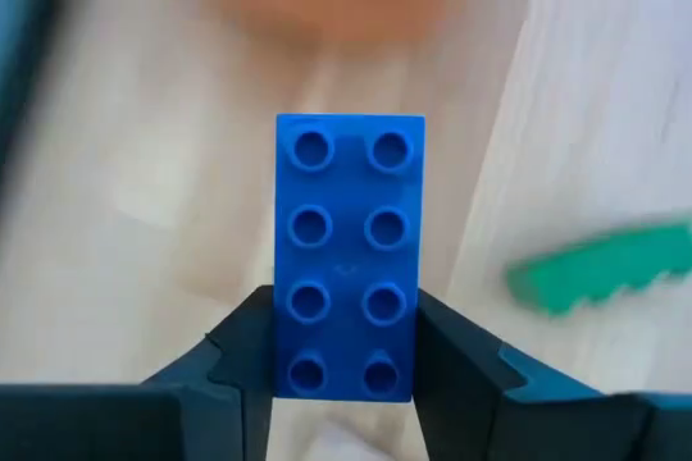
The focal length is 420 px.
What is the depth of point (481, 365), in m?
0.066
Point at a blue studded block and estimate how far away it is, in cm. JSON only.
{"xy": [349, 256], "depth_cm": 9.0}
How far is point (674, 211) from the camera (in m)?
0.203
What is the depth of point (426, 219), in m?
0.221
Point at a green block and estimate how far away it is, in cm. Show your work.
Location: (604, 266)
Opposite edges: (595, 236), (614, 293)
Size in pixels = sqrt((614 - 595)^2 + (293 - 236)^2) = 60 px
Real size ≈ 2.6 cm
Depth = focal length * real size / size in pixels = 420 * 2.6 / 60 = 18.2 cm
